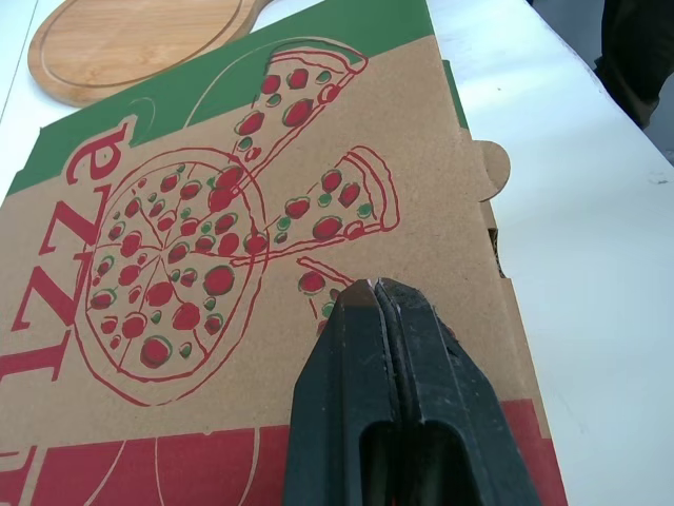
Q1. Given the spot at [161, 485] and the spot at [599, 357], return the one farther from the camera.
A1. spot at [599, 357]

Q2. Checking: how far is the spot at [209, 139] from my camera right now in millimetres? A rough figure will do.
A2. 157

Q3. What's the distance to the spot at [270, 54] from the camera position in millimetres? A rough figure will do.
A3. 163

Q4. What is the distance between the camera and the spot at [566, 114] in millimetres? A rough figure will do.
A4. 231

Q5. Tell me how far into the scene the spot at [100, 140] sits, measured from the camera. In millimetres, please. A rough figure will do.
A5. 186

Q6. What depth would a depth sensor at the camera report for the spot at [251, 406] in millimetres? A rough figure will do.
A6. 103

